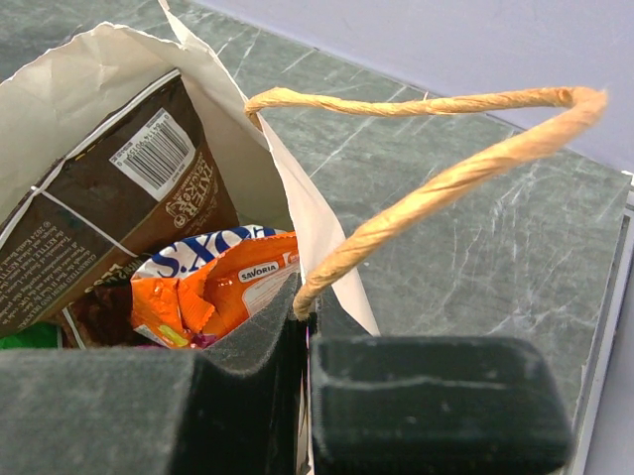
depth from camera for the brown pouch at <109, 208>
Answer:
The camera is 21.3 cm from the brown pouch at <109, 208>.
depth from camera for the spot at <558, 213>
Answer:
The camera is 48.4 cm from the spot at <558, 213>.
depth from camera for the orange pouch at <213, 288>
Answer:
The camera is 20.5 cm from the orange pouch at <213, 288>.
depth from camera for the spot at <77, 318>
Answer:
The camera is 25.5 cm from the spot at <77, 318>.
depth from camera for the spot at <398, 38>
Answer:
The camera is 51.5 cm from the spot at <398, 38>.
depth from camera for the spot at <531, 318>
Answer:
The camera is 43.8 cm from the spot at <531, 318>.
